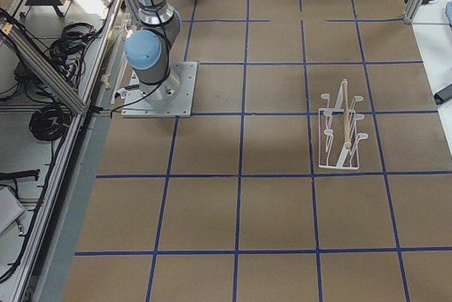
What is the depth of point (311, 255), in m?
0.939
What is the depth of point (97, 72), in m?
2.147
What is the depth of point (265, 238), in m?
0.963
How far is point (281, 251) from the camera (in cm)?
94.5
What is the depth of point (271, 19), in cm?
142.4
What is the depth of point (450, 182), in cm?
104.2
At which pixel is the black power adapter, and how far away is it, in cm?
(440, 97), 127.9 cm
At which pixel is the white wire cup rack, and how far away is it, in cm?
(337, 125), 114.6 cm
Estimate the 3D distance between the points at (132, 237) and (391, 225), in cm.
78.2
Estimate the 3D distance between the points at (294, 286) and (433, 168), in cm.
58.9
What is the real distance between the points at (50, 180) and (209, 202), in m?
1.258
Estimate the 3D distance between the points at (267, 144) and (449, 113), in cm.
73.6
